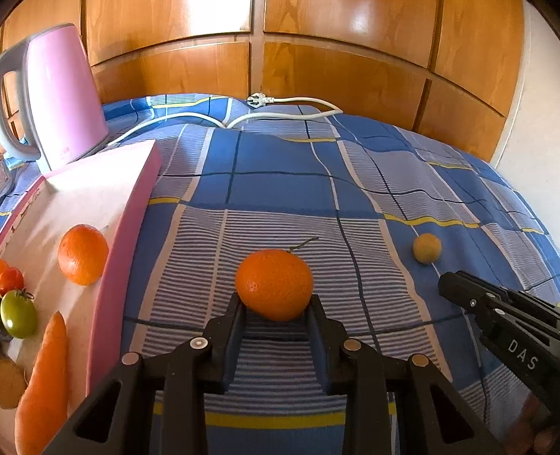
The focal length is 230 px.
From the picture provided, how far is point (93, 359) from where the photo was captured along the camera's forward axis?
6.0 centimetres

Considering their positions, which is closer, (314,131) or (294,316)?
(294,316)

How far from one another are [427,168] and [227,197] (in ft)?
1.006

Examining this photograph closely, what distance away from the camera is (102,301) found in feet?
0.269

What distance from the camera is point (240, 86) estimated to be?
0.389 m

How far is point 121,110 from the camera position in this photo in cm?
34.8

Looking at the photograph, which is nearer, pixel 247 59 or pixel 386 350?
pixel 386 350

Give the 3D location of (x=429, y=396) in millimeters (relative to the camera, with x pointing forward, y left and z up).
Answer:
(45, -47, -51)

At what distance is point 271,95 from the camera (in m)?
0.408

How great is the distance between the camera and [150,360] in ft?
0.213

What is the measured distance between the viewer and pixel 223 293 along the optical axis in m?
0.129

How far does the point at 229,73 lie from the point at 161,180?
11.75 inches

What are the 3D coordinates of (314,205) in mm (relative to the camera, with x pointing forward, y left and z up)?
(203, -31, 20)

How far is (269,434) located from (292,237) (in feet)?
0.430

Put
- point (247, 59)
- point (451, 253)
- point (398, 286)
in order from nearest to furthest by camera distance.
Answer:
point (398, 286), point (451, 253), point (247, 59)

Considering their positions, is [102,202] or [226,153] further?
[226,153]

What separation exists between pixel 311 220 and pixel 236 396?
0.140 m

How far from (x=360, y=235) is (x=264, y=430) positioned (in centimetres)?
15.4

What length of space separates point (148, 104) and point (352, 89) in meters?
0.415

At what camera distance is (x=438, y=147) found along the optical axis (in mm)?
402

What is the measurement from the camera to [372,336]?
0.375 feet

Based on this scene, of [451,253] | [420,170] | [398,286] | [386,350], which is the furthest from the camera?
[420,170]

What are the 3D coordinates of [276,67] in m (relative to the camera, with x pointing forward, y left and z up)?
(0.367, 0.005, 0.311)
